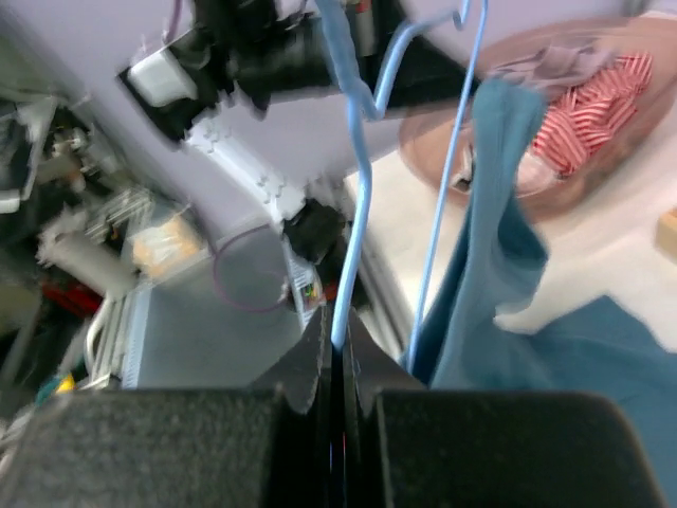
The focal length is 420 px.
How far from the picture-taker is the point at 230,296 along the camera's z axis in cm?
79.9

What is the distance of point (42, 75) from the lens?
67.7cm

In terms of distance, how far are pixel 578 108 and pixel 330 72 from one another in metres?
0.432

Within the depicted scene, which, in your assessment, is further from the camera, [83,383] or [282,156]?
[83,383]

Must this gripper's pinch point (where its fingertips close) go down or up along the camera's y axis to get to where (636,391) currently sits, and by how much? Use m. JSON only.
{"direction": "down", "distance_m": 0.114}

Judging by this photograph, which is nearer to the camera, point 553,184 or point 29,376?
point 553,184

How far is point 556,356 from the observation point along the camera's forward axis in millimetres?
465

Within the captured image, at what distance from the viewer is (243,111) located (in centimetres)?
80.2

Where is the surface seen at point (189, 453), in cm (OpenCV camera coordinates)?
(-1.1, 1.5, 3.1)

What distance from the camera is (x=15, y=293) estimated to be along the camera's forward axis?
8.728ft

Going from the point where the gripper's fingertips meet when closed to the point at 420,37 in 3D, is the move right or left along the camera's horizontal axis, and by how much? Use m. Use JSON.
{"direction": "right", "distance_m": 0.061}

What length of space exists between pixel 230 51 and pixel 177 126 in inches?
3.99

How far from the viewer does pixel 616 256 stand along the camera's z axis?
51.6cm

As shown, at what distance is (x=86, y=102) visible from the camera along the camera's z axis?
709 mm

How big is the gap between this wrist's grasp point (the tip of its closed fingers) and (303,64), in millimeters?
240

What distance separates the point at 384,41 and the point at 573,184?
344 mm

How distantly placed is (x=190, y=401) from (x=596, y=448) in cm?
3.1

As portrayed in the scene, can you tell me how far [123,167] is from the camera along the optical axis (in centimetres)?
79.5

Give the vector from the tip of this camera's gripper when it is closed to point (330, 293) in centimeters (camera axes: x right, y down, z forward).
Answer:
(-1.8, 3.7, 52.3)

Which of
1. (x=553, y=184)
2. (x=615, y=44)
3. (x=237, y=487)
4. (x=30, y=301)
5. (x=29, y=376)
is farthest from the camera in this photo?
(x=30, y=301)

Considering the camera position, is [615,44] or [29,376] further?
[29,376]

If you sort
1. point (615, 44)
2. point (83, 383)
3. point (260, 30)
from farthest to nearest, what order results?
1. point (83, 383)
2. point (615, 44)
3. point (260, 30)

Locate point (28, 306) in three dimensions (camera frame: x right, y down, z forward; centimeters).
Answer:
(-204.8, 31.1, 266.4)

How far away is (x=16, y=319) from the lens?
269.5 cm

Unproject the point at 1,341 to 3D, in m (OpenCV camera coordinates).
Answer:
(-2.150, 0.521, 2.579)

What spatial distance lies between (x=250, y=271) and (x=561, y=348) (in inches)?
22.20

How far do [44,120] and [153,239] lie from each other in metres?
0.322
